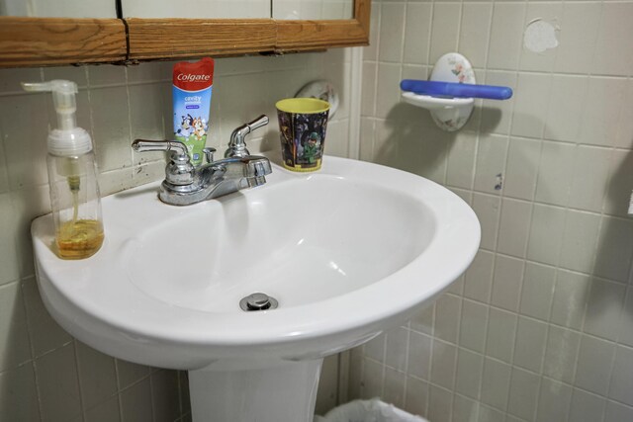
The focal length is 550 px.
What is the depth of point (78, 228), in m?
0.635
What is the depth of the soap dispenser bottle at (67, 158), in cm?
63.6
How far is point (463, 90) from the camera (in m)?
1.045
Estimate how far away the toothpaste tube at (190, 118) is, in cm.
79.7
